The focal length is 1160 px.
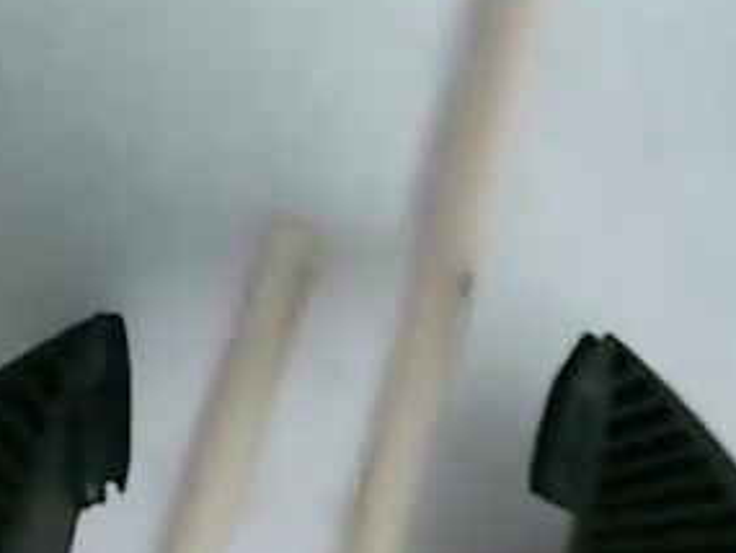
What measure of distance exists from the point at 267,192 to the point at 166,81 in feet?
0.056

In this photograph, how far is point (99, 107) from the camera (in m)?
0.122

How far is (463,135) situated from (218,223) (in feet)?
0.104

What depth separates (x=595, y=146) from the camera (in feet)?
0.496

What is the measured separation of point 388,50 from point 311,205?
20 mm

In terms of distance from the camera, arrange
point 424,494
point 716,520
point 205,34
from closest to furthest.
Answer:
point 716,520, point 205,34, point 424,494

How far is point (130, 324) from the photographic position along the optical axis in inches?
5.00

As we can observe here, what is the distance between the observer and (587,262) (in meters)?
0.153

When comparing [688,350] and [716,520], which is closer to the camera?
[716,520]

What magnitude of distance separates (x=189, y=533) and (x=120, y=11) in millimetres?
59

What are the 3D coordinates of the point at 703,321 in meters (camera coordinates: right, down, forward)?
(0.044, 0.006, 0.162)

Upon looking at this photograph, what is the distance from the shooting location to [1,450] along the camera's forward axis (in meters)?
0.104

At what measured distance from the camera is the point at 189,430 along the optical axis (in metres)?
0.131

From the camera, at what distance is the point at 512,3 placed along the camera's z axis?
0.459 ft

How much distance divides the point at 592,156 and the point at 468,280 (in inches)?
0.92

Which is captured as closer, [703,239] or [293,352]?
[293,352]

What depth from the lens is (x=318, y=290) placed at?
13.5cm

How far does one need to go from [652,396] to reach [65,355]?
0.059 m

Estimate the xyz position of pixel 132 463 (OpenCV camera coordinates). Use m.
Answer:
(-0.026, 0.021, 0.130)

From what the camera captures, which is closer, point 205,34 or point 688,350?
point 205,34

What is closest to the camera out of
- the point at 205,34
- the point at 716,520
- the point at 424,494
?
the point at 716,520

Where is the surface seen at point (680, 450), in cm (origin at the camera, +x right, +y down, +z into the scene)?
(2.8, 1.6, 11.2)

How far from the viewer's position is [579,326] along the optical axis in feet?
0.504
